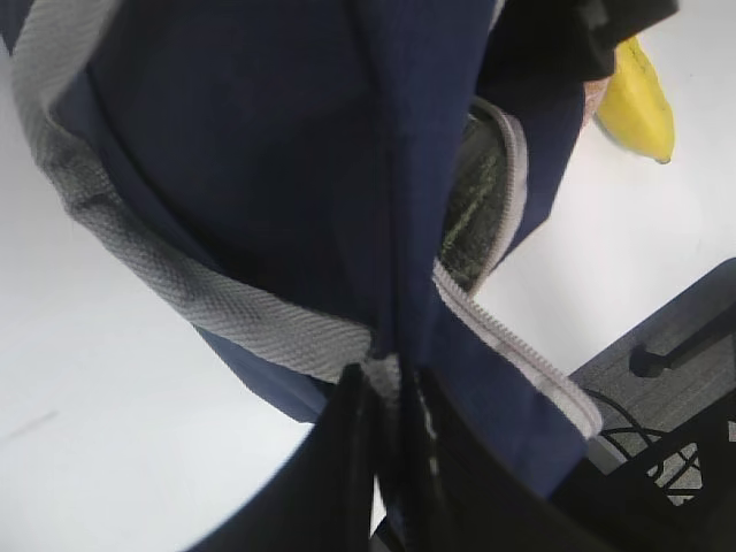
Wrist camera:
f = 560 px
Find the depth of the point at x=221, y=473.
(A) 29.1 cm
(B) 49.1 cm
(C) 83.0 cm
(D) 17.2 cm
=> (A)
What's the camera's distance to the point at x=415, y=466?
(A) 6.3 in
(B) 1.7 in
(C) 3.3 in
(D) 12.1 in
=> (C)
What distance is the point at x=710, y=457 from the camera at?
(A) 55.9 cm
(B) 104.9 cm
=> (A)
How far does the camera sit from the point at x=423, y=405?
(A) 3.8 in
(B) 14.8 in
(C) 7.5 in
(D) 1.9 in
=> (A)
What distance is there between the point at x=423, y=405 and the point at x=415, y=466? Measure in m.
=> 0.013 m
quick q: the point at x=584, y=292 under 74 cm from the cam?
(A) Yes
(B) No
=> (A)
